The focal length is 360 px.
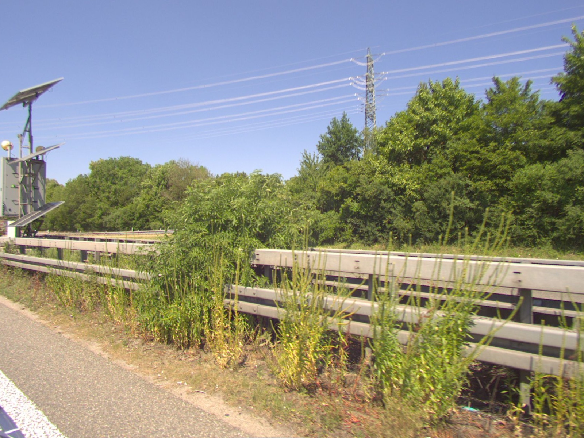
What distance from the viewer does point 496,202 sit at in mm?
23754

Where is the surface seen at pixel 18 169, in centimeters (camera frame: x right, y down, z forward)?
(-983, -172, 1251)

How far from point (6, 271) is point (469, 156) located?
24.9 metres

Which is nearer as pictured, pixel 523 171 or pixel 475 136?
pixel 523 171

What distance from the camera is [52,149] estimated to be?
11725 millimetres

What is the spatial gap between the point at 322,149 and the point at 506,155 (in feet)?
104

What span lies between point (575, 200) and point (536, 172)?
251 cm

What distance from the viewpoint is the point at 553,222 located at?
72.4 feet

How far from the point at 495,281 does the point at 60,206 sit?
44.1 ft

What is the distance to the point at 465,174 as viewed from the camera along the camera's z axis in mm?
25833

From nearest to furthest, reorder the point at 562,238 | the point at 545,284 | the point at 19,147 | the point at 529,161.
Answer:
the point at 545,284
the point at 19,147
the point at 562,238
the point at 529,161

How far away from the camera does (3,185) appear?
12.2 meters

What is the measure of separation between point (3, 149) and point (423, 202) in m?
24.2

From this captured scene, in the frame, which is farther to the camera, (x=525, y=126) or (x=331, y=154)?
(x=331, y=154)

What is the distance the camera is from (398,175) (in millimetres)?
27201

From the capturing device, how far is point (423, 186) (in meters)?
26.4

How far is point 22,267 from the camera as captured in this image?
8.77m

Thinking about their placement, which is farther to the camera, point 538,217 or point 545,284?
point 538,217

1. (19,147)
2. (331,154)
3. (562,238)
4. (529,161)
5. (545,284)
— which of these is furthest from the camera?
(331,154)

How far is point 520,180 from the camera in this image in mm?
21981

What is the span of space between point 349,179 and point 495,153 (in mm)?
11581

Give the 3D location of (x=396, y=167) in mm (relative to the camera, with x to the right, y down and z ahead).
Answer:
(7875, -3768, 27949)

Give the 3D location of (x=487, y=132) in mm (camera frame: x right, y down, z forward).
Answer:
(12567, -5446, 24279)
